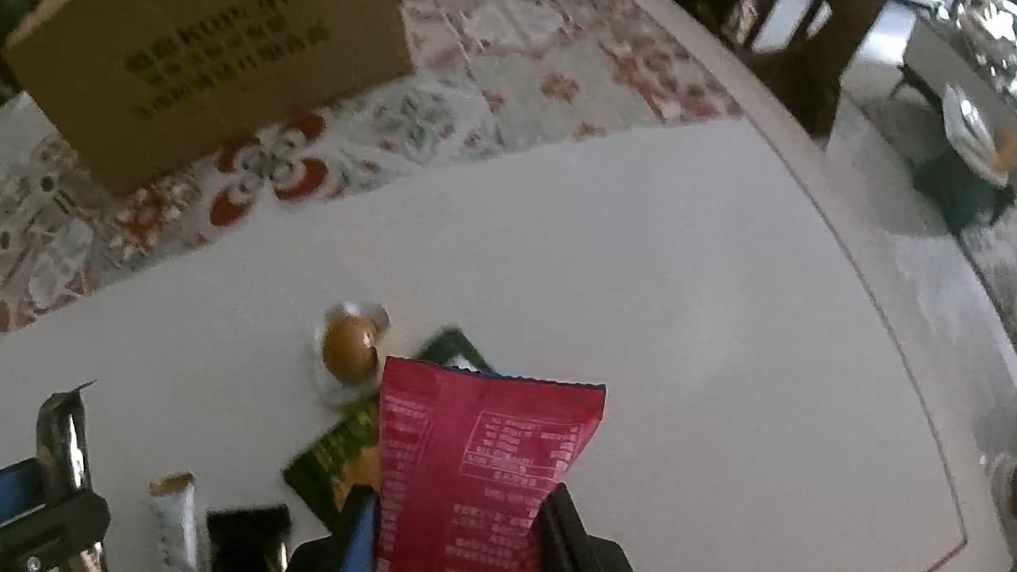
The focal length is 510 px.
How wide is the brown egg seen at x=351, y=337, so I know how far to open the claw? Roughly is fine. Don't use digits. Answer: Two centimetres
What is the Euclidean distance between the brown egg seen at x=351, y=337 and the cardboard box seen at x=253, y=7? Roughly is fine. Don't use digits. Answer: Twenty centimetres
